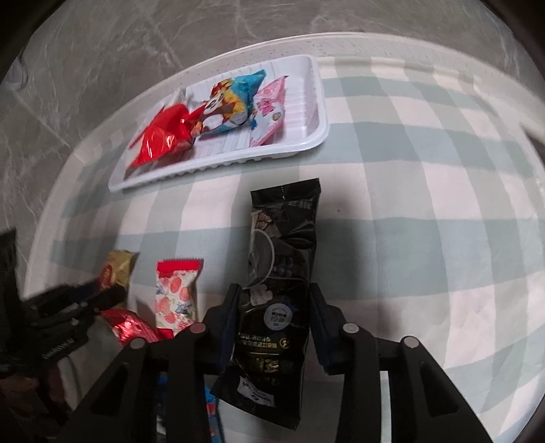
Quick one: how much further out is the spot at pixel <283, 104> than the spot at pixel <242, 206>, in mm?
About 39 mm

The spot at pixel <283, 104> to the spot at pixel <264, 339>, how far, in mm?
About 227 mm

Given the spot at pixel <264, 339> and the spot at pixel <439, 166>, return the one closer to the camera.
The spot at pixel <264, 339>

Is the spot at pixel <135, 96> less than 600 mm from the camera?
Yes

What is the distance between the spot at pixel <221, 147> and the spot at pixel <135, 96>, measured point to point, in mm?
About 284 mm

